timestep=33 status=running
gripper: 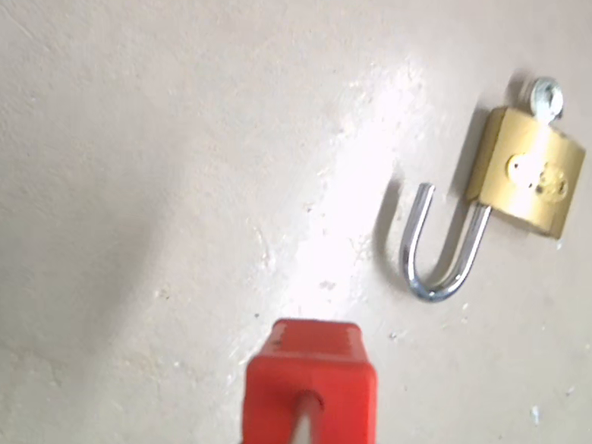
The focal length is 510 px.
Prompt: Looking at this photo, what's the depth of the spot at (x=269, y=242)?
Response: 18.4 cm

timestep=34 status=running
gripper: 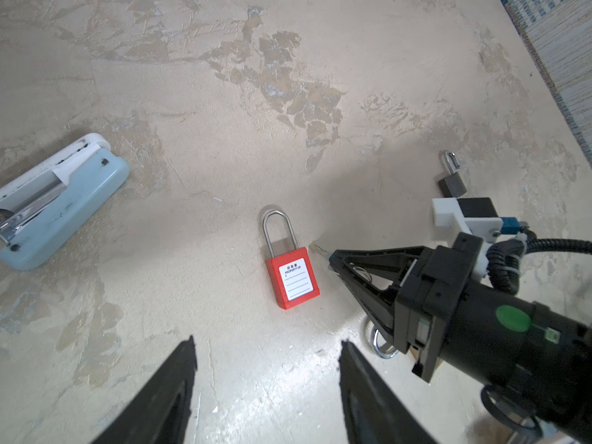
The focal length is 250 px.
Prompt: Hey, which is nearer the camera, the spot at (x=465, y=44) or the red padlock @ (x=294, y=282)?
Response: the red padlock @ (x=294, y=282)

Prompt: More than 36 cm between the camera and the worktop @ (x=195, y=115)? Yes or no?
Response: no

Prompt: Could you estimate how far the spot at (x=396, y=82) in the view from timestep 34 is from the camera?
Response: 36.6 cm

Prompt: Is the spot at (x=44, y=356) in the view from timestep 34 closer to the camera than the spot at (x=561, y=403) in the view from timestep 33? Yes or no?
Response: yes

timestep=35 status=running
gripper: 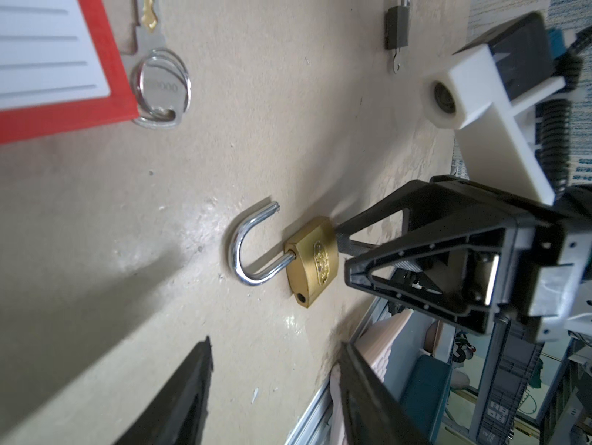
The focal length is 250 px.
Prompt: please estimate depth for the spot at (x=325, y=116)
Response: 17.4 cm

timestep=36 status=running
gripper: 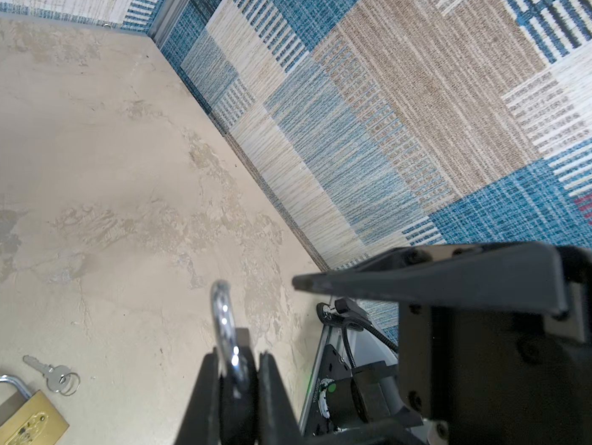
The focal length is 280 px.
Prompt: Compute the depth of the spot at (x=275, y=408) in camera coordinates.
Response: 7.0 cm

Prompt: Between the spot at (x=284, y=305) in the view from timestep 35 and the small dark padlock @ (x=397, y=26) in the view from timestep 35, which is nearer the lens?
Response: the spot at (x=284, y=305) in the view from timestep 35

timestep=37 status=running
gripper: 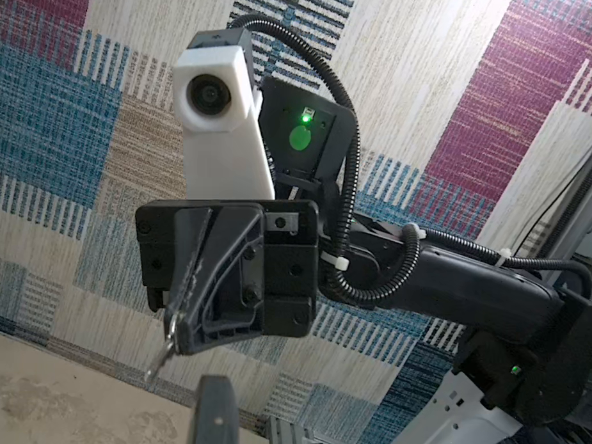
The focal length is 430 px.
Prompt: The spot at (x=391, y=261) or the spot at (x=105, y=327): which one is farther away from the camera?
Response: the spot at (x=105, y=327)

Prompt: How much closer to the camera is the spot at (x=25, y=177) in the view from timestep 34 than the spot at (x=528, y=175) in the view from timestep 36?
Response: 42.6 cm

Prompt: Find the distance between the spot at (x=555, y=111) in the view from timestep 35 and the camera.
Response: 14.8 cm

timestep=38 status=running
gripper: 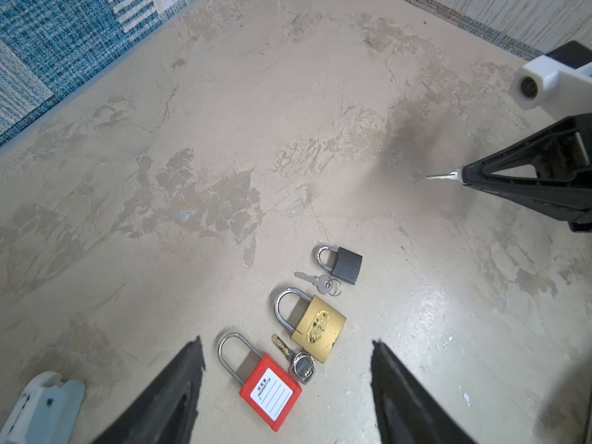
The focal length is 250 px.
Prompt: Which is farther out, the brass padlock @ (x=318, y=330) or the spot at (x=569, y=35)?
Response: the spot at (x=569, y=35)

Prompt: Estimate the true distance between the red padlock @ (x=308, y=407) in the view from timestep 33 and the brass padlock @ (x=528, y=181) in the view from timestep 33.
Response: 16.4 cm

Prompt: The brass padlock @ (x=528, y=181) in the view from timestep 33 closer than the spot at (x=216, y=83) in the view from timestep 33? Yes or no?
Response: no

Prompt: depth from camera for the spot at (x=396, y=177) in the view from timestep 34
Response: 33.4 cm

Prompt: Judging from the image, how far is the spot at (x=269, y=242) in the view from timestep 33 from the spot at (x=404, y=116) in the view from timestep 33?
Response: 7.2 cm

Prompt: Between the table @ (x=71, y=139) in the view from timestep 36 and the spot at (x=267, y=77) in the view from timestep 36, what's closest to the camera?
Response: the table @ (x=71, y=139) in the view from timestep 36

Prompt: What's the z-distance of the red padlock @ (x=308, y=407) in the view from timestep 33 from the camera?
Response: 8.0 cm

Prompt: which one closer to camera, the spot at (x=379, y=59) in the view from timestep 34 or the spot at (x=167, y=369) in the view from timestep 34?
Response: the spot at (x=167, y=369) in the view from timestep 34

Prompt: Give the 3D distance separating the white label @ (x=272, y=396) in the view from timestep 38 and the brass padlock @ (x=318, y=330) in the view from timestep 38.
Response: 6.8 cm

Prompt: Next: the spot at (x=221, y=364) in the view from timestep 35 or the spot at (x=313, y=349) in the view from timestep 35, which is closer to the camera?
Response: the spot at (x=221, y=364) in the view from timestep 35

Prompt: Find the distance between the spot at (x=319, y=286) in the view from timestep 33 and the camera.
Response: 19.4 cm

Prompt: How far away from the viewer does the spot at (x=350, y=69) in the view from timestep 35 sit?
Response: 18.9 cm

